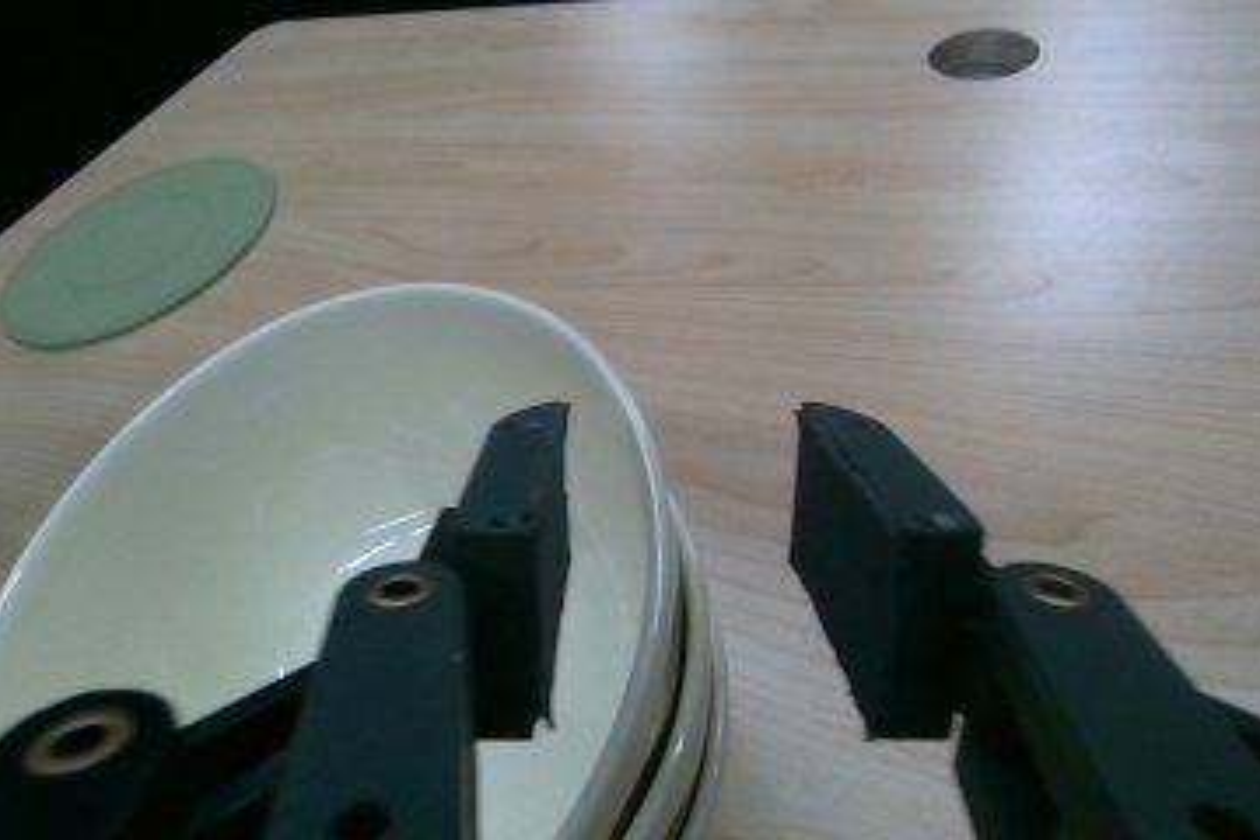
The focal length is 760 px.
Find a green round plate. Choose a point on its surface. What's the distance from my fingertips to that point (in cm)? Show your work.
Where the fingertips would meet: pixel (681, 463), depth ~ 11.2 cm
Green round plate: pixel (145, 246), depth ~ 41.7 cm
Ahead = object depth - fingertip depth = 41.7 - 11.2 = 30.5 cm
Right of the fingertips ~ -27.1 cm
Down from the fingertips ~ -10.2 cm
Straight-line distance = sqrt(ahead**2 + right**2 + down**2) = sqrt(30.5**2 + (-27.1)**2 + (-10.2)**2) = 42.1 cm
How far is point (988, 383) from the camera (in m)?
0.249
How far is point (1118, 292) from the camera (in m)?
0.261
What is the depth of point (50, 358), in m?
0.374
